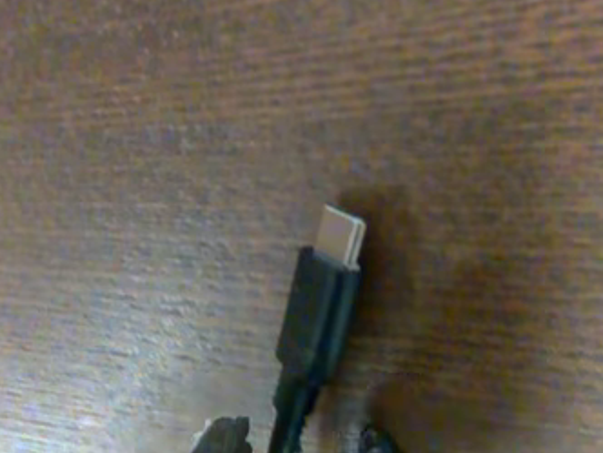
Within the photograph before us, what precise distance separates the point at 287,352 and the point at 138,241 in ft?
0.121

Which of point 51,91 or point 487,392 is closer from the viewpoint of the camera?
point 487,392

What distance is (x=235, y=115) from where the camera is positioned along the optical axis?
94 mm

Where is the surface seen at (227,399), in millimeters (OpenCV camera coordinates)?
(-14, 32, 110)

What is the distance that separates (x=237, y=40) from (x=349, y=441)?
6.8 cm

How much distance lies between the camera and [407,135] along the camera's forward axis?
82mm

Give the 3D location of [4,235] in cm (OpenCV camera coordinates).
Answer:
(-6.4, 0.2, 12.7)

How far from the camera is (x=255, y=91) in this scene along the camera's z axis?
0.298ft

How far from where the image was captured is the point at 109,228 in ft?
0.367

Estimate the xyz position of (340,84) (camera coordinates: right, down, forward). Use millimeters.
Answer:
(6, -20, 85)

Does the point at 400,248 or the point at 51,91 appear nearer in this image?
the point at 400,248

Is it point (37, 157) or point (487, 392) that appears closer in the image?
point (487, 392)

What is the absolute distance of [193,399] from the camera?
11.4 centimetres

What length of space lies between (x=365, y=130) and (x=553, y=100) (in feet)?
0.082

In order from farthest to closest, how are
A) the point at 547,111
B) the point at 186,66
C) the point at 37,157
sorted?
the point at 37,157
the point at 186,66
the point at 547,111

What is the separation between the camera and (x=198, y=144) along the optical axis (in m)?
0.098

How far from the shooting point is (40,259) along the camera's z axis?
123 millimetres

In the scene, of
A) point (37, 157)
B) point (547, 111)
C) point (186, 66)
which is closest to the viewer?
point (547, 111)

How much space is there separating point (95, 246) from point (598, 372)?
0.089 m

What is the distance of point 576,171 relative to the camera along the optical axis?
0.242ft

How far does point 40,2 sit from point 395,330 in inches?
3.31

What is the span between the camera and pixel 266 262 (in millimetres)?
98
